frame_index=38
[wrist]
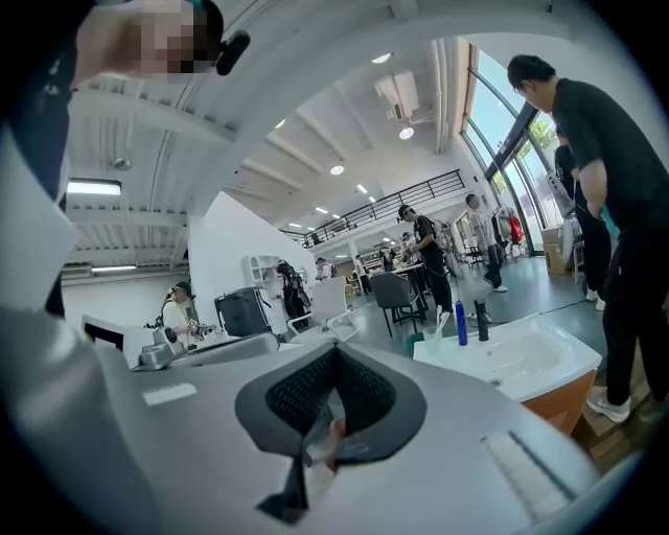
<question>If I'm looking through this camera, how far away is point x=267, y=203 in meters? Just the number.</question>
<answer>7.48</answer>
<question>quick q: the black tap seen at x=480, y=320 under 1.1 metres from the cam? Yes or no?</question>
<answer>yes</answer>
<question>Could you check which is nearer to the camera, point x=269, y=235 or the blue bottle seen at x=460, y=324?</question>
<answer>blue bottle seen at x=460, y=324</answer>
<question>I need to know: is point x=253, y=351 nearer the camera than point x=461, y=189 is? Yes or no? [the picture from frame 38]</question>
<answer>yes</answer>
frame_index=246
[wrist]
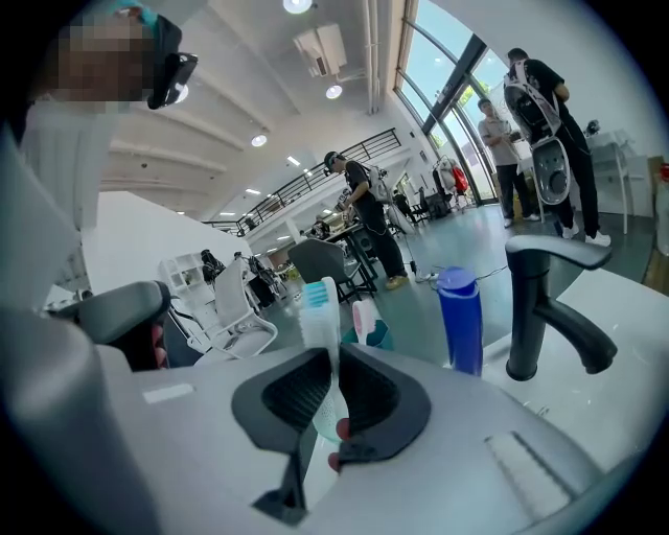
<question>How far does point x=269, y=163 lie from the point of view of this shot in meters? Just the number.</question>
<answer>5.46</answer>
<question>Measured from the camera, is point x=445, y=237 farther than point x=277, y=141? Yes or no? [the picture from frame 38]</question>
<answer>no</answer>
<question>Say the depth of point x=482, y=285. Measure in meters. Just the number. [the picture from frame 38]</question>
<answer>2.26</answer>
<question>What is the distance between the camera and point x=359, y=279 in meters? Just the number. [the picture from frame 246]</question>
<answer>2.24</answer>
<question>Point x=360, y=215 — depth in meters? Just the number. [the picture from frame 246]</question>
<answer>1.53</answer>
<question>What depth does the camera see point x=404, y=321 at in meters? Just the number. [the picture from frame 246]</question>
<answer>1.02</answer>
